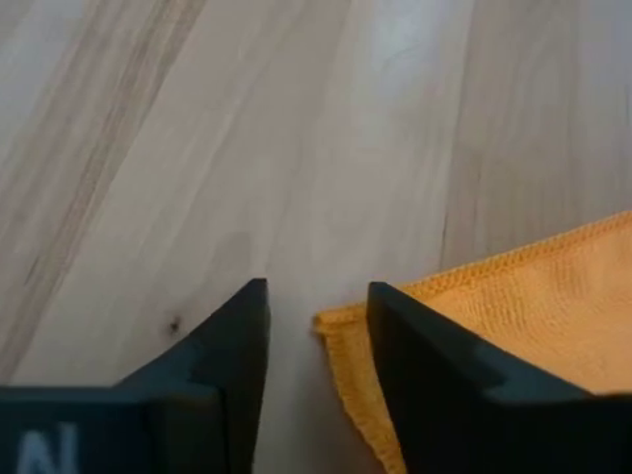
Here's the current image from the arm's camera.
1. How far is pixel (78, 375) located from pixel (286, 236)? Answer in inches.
Around 2.3 inches.
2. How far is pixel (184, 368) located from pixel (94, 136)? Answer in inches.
Around 3.0 inches.
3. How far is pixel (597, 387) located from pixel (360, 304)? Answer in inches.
Around 2.5 inches.
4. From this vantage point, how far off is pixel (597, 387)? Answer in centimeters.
Approximately 11.5 centimeters.
